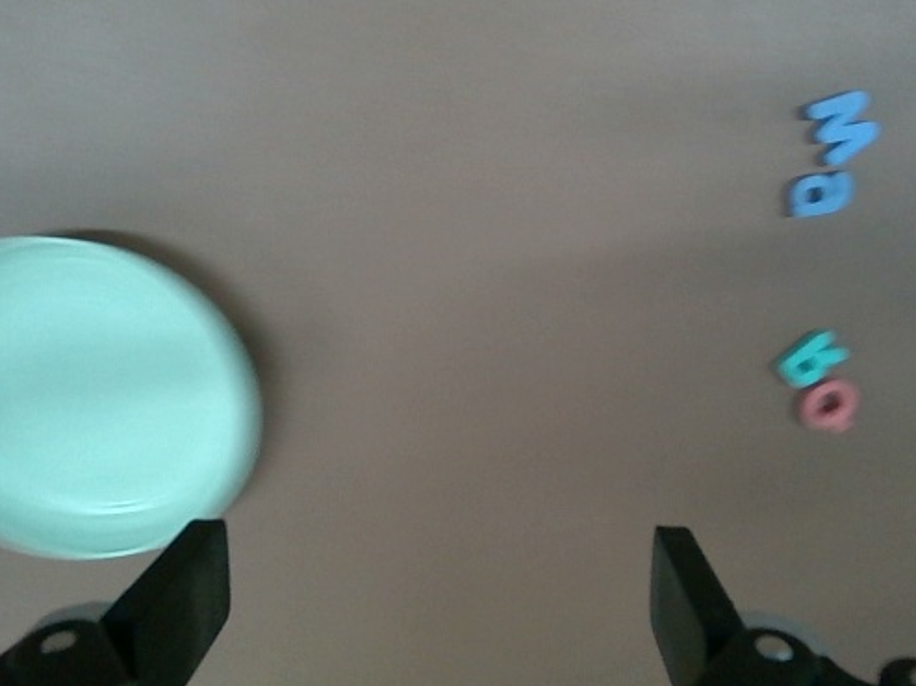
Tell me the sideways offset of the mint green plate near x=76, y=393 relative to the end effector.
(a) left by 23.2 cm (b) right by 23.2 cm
a
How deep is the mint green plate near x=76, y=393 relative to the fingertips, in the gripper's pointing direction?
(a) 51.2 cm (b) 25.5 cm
b
